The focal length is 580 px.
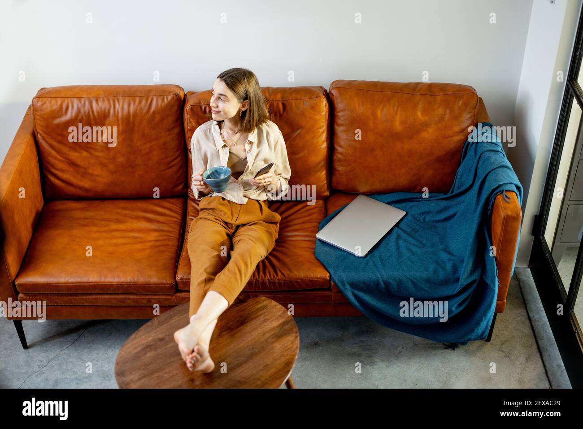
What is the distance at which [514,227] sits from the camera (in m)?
2.34

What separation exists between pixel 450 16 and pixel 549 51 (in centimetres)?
51

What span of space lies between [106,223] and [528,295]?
2154 mm

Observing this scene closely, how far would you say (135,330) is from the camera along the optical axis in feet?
9.29

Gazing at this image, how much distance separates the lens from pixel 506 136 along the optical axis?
317 centimetres

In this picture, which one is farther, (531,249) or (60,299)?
(531,249)

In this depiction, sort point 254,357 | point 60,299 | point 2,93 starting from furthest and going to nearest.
1. point 2,93
2. point 60,299
3. point 254,357

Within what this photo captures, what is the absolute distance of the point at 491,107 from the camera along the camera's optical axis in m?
3.12

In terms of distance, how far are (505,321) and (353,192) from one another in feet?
3.21

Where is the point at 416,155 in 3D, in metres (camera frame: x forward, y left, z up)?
(2.85, -0.61, 0.29)

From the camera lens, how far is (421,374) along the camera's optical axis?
8.49 feet

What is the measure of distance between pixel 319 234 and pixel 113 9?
1.51m

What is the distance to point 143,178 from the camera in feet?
9.59

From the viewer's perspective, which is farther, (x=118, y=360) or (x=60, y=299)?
(x=60, y=299)

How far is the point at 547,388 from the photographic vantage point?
98.8 inches

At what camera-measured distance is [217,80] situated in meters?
2.50

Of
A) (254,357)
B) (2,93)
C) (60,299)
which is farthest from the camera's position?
(2,93)

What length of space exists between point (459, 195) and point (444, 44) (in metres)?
0.81

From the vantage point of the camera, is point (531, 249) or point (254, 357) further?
point (531, 249)

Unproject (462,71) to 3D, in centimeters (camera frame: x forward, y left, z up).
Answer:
(304, -89, 75)

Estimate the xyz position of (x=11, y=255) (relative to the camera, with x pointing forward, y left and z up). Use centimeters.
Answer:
(247, 119, -18)

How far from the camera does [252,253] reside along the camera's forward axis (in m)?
2.46

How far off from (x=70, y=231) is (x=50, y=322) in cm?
50
